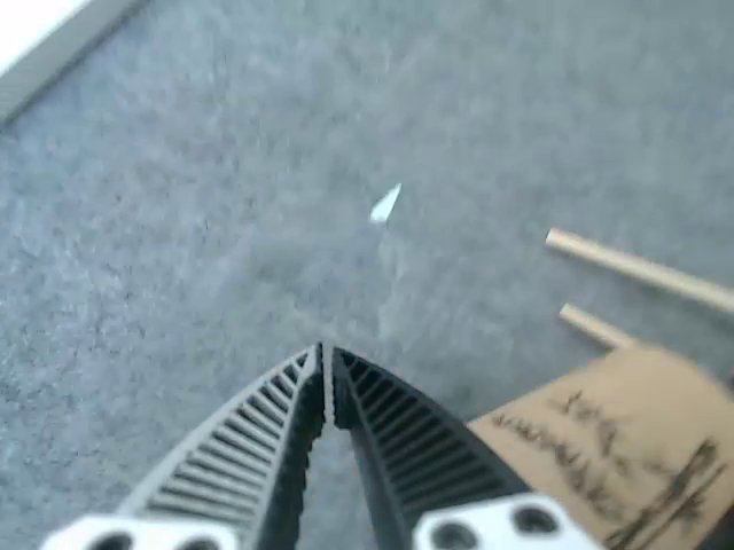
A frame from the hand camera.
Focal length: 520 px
the cup seen at 619,448 camera distance (millimeters) ... 140
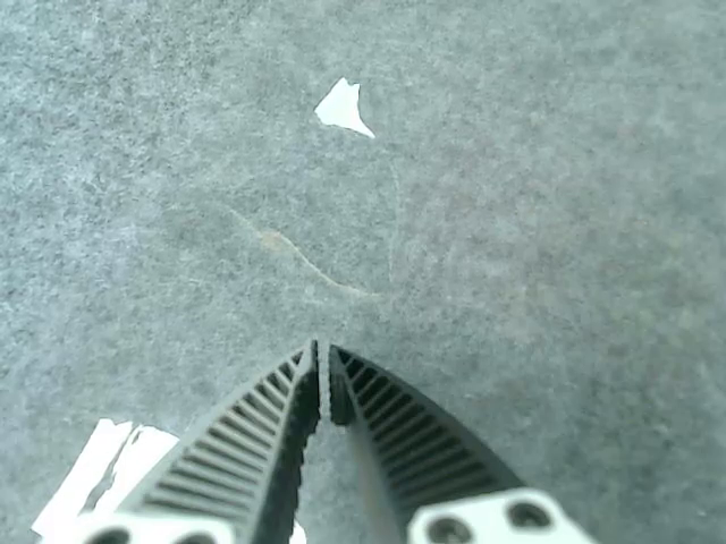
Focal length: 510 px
the scrap seen at 342,105 camera distance (millimeters) ... 163
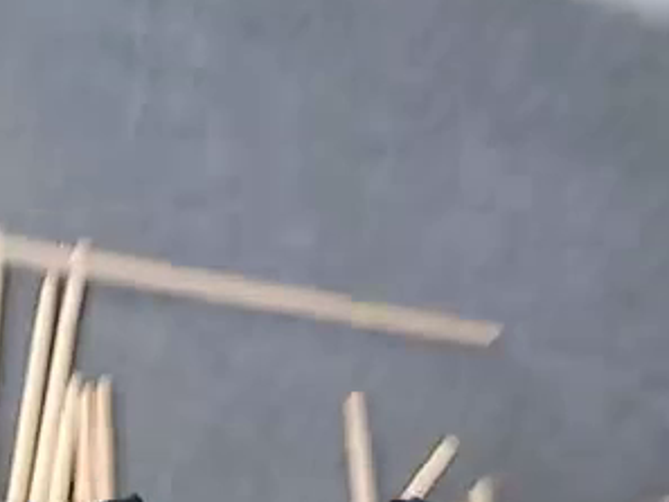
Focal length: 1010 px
the chopsticks seen at 61,401 camera distance (millimeters) ... 313
